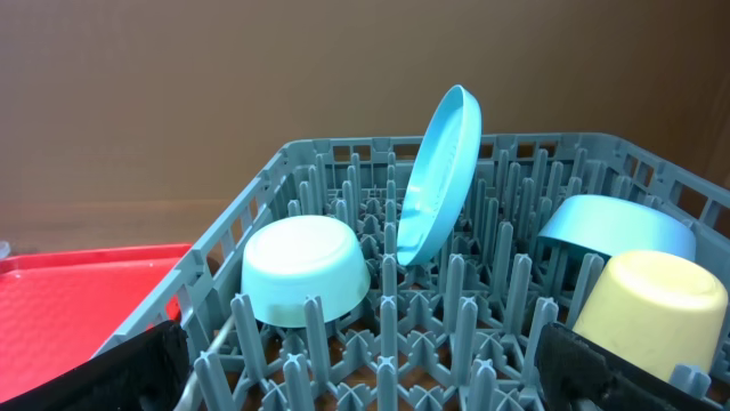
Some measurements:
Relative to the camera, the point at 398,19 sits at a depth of 52.2 centimeters.
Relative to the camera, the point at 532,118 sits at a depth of 57.9 centimeters.
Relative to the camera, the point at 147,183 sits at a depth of 63.9 centimeters.
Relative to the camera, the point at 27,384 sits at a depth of 30.8 centimeters.
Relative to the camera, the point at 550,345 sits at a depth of 8.9 centimeters.
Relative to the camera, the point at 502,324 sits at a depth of 32.7 centimeters.
